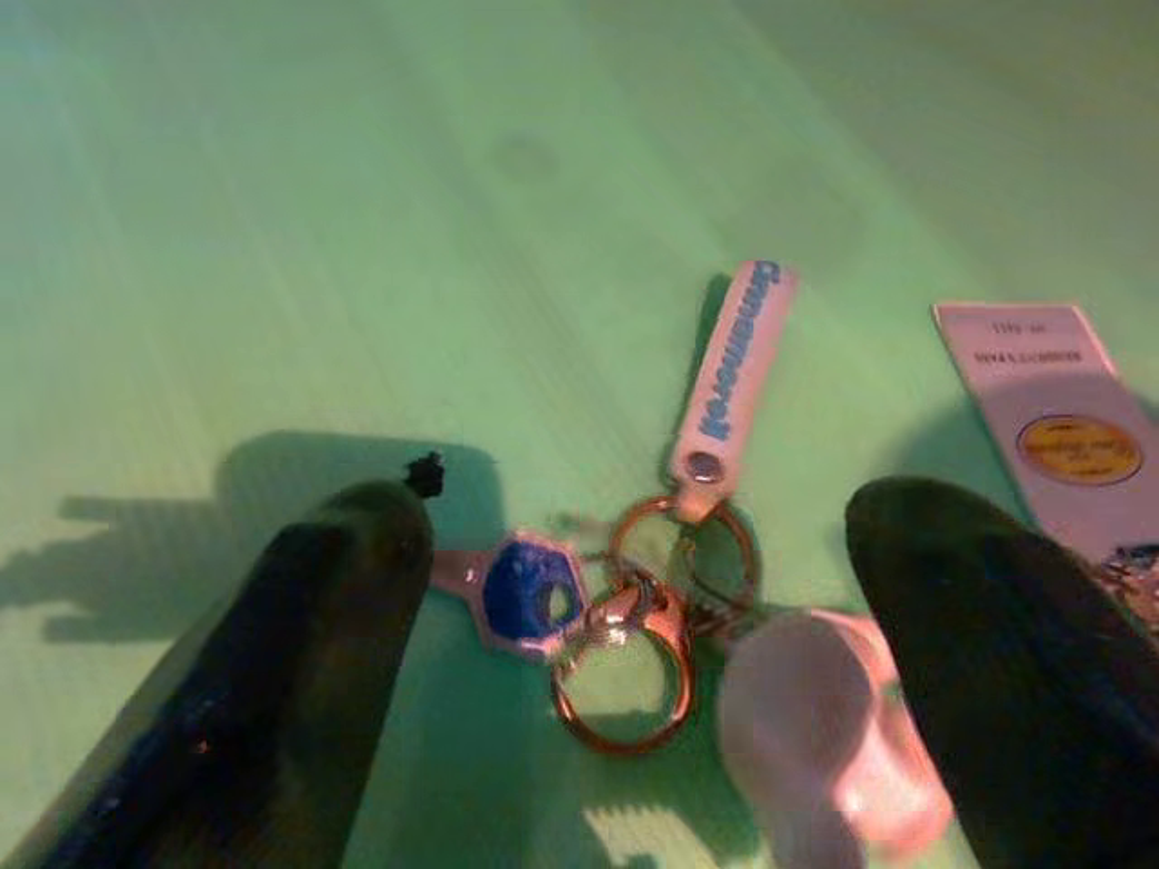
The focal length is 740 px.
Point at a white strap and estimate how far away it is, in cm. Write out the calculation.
Position in the image: (734, 372)
Endpoints: (696, 380), (758, 399)
Size in pixels = √((758 - 696)² + (399 - 380)²) = 65 px
True size ≈ 1.6 cm
Depth = focal length · true size / size in pixels = 740 · 1.6 / 65 = 18.2 cm
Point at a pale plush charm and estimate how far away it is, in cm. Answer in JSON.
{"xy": [824, 734], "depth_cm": 11.8}
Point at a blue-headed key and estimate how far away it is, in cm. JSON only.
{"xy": [529, 591], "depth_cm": 14.3}
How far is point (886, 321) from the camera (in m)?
0.215
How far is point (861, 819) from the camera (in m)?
0.110
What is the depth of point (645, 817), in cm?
13.0
